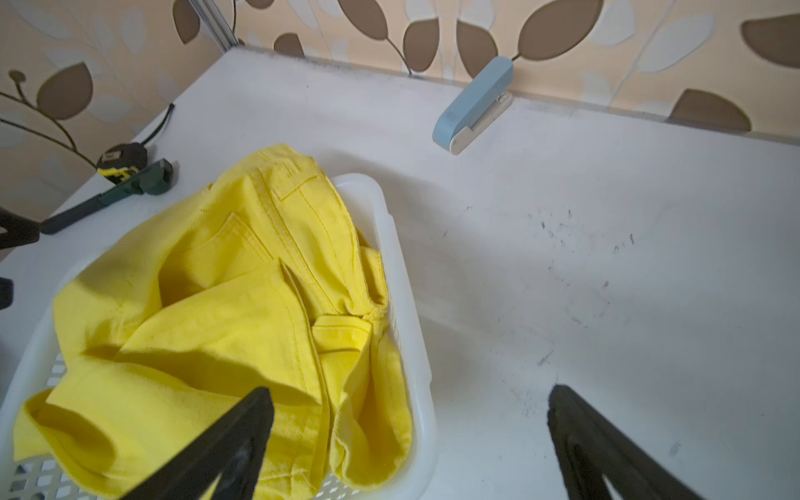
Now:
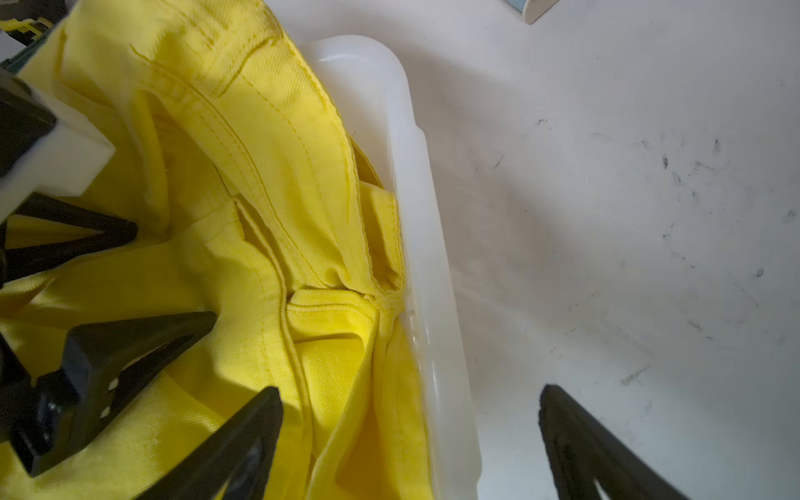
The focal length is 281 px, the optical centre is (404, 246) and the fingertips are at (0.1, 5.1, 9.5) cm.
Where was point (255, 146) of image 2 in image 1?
[295, 230]
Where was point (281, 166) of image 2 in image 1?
[313, 243]
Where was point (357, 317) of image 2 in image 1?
[358, 333]
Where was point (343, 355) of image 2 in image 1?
[349, 359]
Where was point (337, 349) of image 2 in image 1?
[345, 356]
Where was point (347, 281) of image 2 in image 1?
[351, 309]
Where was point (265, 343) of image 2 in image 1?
[298, 352]
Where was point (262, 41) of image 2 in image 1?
[313, 176]
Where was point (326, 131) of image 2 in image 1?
[340, 219]
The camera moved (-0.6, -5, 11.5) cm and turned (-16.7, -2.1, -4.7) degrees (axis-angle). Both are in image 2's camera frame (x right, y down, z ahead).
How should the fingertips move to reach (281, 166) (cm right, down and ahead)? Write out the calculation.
Same point in image 1: (313, 243)
Lens distortion: small
With the camera's turn undone = (313, 243) rotated by (16.7, 2.1, 4.7) degrees = (324, 151)
Shift in x = 324 - 281 = 43 px
Pixels from centre = 324 - 404 = -80 px
Depth = (focal length × move right - pixels from centre × move ahead) / shift = (281 × (-0.6) - (-80) × 11.5) / 43 = (-168.6 - (-920)) / 43 = 751.4 / 43 = 17.5 cm
Right of the camera ≈ -7.7 cm
Down from the camera ≈ -4.6 cm
From the fingertips = (right, down, depth) - fingertips = (-7.7, -4.6, 17.5) - (0.1, 5.1, 9.5) = (-7.8, -9.7, 8.0) cm
Would the fingertips close on that exact spot? no
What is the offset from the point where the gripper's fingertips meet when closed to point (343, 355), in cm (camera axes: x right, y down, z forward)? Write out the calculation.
Same point in image 1: (349, 359)
Lens distortion: small
With the camera's turn undone = (349, 359) rotated by (16.7, 2.1, 4.7) degrees = (358, 267)
Shift in y = 267 - 355 = -88 px
Pixels from centre = 267 - 246 = 21 px
Depth = (focal length × move down - pixels from centre × move ahead) / shift = (281 × (-5) - 21 × 11.5) / (-88) = (-1405 - 241.5) / (-88) = -1646.5 / (-88) = 18.7 cm
Right of the camera ≈ -4.1 cm
Down from the camera ≈ 6.8 cm
From the fingertips = (right, down, depth) - fingertips = (-4.1, 6.8, 18.7) - (0.1, 5.1, 9.5) = (-4.2, 1.7, 9.2) cm
Would the fingertips close on that exact spot? no
